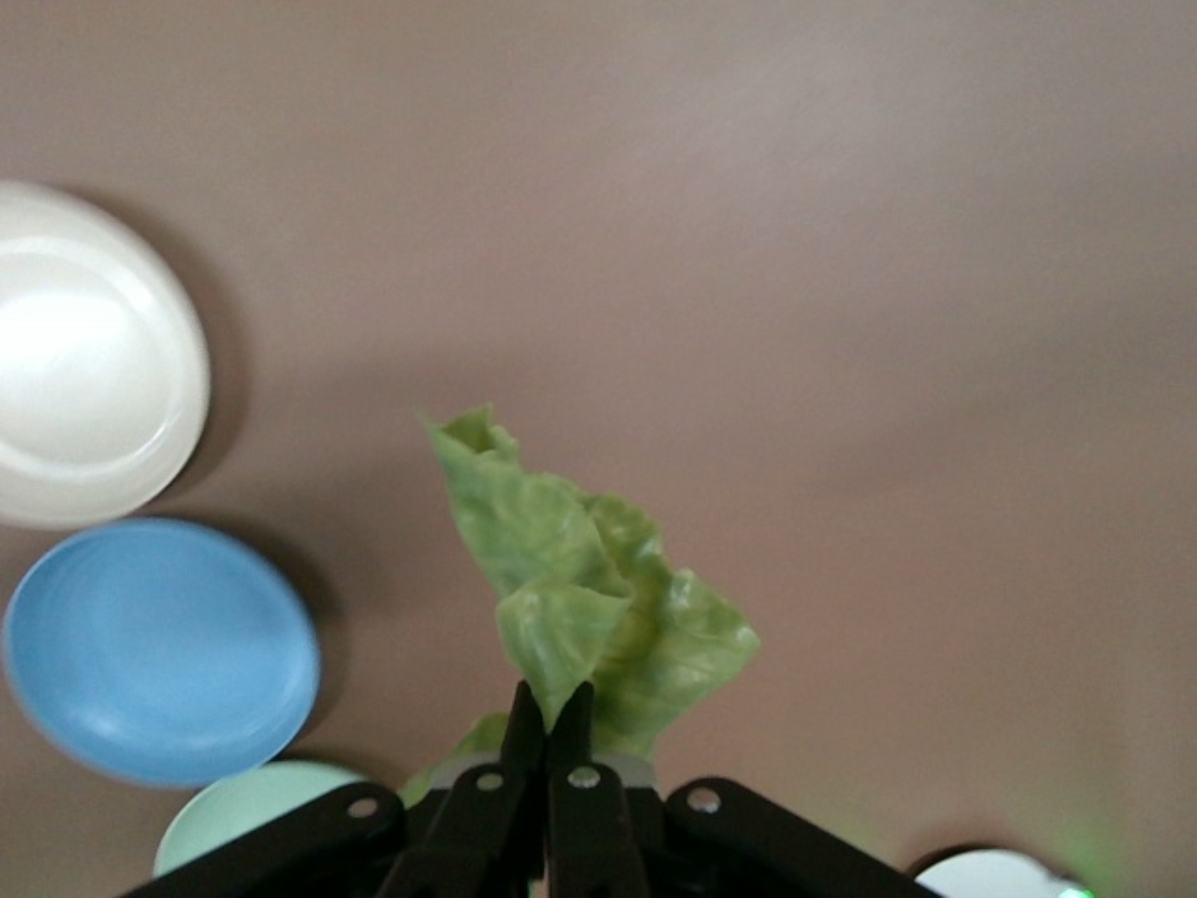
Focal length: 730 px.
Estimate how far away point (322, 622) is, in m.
0.504
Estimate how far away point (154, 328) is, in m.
0.439
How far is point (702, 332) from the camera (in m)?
0.466
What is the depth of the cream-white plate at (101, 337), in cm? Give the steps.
Real size ≈ 19.0 cm
Edges: (104, 214), (104, 521)
Size in pixels = 521 − 214 = 307 px
Distance = focal length × real size / size in pixels = 730 × 19.0 / 307 = 45.2 cm
